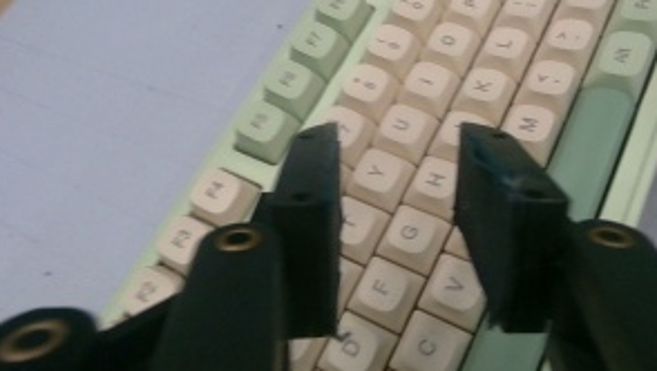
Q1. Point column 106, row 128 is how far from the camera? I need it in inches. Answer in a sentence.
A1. The estimated depth of point column 106, row 128 from the camera is 9.9 inches.

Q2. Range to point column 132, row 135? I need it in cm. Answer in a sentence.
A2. Measured from the camera, point column 132, row 135 is 24.4 centimeters away.

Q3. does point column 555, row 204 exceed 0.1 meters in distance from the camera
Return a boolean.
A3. false

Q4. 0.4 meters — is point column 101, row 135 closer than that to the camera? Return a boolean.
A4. true

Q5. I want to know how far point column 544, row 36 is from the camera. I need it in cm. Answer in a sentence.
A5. Point column 544, row 36 appears at a camera distance of 16.4 centimeters.

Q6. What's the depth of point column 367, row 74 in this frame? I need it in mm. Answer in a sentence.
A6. Relative to the camera, point column 367, row 74 sits at a depth of 170 millimeters.

